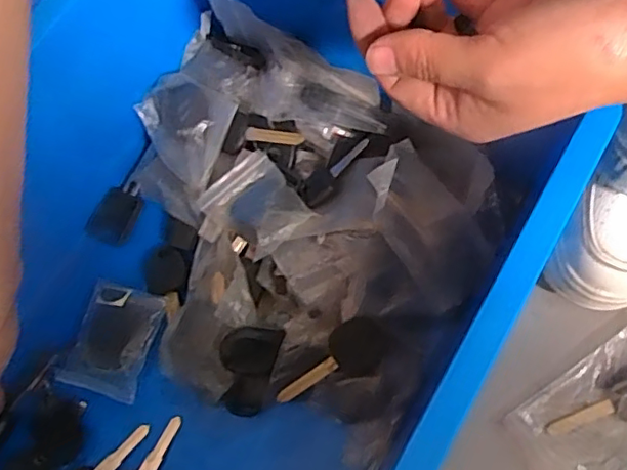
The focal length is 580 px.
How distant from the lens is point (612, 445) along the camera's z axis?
0.354 meters

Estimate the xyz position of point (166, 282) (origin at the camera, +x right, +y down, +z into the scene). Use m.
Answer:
(-0.102, 0.033, 0.419)

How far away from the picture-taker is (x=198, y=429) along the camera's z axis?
15.68 inches

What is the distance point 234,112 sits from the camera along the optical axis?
42.0 centimetres

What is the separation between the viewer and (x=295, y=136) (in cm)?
40.9

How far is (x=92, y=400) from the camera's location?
40.5 centimetres

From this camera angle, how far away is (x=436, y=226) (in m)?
0.354

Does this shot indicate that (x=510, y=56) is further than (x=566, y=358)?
No

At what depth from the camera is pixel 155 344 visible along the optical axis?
0.405 m

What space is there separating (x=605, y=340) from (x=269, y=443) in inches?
9.36

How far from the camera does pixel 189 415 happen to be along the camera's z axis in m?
0.399

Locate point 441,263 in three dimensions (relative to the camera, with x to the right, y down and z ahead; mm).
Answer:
(80, 18, 353)

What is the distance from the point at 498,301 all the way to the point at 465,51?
114 millimetres

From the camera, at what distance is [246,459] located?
1.290 ft

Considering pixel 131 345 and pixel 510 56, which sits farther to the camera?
pixel 131 345

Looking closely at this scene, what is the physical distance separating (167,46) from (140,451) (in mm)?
278

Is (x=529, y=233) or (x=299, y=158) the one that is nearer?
(x=529, y=233)

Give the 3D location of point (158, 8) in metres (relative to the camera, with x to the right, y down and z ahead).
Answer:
(-0.103, -0.152, 0.400)

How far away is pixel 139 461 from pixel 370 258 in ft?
0.670

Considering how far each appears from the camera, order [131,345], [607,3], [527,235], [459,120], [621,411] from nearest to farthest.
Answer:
[607,3]
[459,120]
[527,235]
[621,411]
[131,345]

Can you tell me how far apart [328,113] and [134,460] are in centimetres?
26.5

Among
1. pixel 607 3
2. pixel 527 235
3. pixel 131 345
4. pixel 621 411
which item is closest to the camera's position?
pixel 607 3

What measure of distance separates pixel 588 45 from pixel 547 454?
0.920 feet
